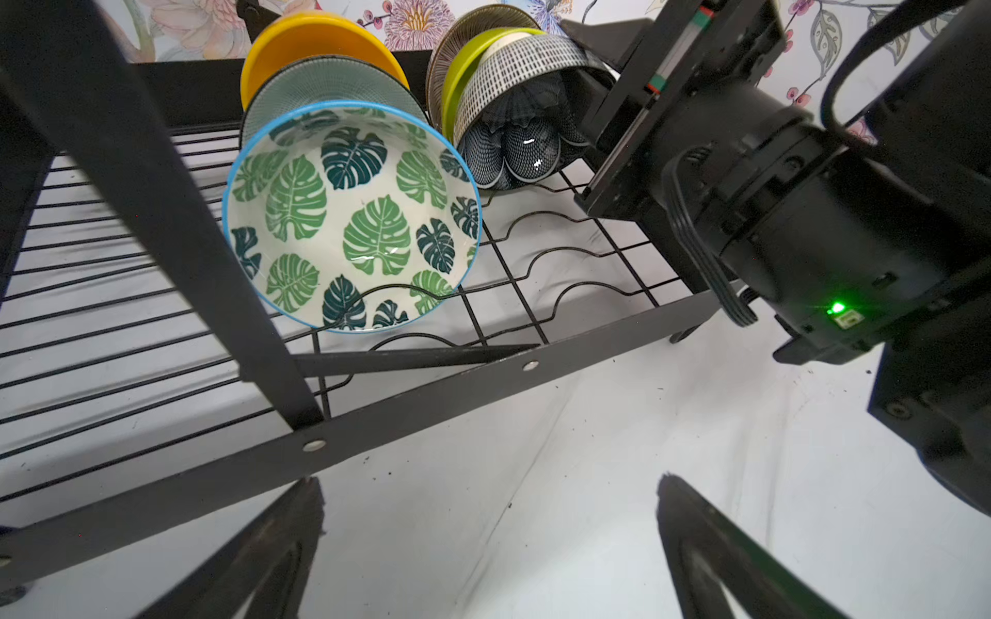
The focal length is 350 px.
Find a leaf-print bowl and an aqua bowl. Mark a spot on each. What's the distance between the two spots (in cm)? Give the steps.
Leaf-print bowl: pixel (349, 214), depth ≈ 21.3 cm
Aqua bowl: pixel (321, 80), depth ≈ 18.1 cm
Gap across the image ≈ 5.8 cm
Depth gap = 21.3 - 18.1 = 3.2 cm
Total distance = √(gap across the image² + depth gap²) = √(5.8² + 3.2²) = 6.6 cm
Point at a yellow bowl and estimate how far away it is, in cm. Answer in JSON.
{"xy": [316, 43], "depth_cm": 21.4}
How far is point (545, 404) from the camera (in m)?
0.219
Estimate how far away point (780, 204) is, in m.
0.126
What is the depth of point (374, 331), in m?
0.216
